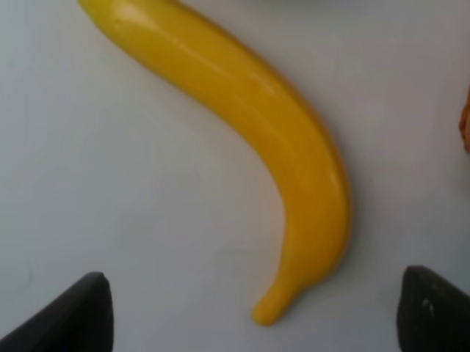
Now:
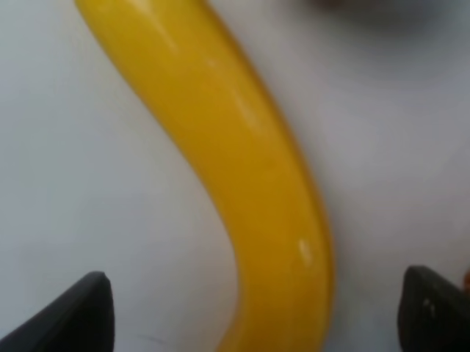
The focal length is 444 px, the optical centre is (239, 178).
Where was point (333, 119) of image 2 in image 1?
[312, 56]
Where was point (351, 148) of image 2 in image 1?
[334, 71]
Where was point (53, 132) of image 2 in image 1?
[137, 134]
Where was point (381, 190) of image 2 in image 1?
[370, 92]
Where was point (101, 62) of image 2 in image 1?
[149, 80]
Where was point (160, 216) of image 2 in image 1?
[222, 166]
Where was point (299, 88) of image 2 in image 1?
[280, 44]
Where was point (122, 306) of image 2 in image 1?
[220, 236]
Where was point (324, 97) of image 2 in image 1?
[300, 44]
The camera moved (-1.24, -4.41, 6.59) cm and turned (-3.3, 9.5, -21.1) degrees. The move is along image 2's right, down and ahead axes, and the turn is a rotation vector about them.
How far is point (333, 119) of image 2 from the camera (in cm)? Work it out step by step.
In image 1: (312, 56)
Lens distortion: small
Without the rotation = (312, 56) rotated by (3.3, -9.5, 21.1) degrees = (283, 53)
Parallax in y = 53 − 119 = -66 px
Pixels from centre = 53 − 178 = -125 px
Depth = (focal length × move down − pixels from centre × move ahead) / parallax = (444 × (-4.41) − (-125) × 6.59) / (-66) = (-1958.04 − (-823.75)) / (-66) = -1134.29 / (-66) = 17.2 cm
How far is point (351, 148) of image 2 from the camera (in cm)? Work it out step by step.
In image 1: (334, 71)
Lens distortion: small
Without the rotation = (334, 71) rotated by (3.3, -9.5, 21.1) degrees = (297, 75)
Parallax in y = 75 − 148 = -73 px
Pixels from centre = 75 − 178 = -103 px
Depth = (focal length × move down − pixels from centre × move ahead) / parallax = (444 × (-4.41) − (-103) × 6.59) / (-73) = (-1958.04 − (-678.77)) / (-73) = -1279.27 / (-73) = 17.5 cm
